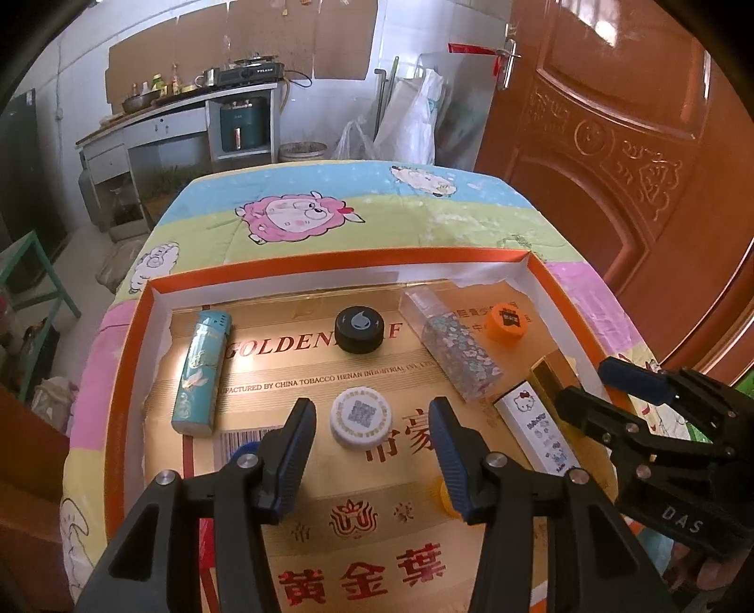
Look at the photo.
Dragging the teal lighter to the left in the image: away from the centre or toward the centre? away from the centre
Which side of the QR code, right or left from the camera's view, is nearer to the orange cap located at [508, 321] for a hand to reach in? right
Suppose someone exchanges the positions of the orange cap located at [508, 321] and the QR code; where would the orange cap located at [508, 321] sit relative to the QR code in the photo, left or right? left
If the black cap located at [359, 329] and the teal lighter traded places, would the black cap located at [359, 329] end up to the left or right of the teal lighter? left
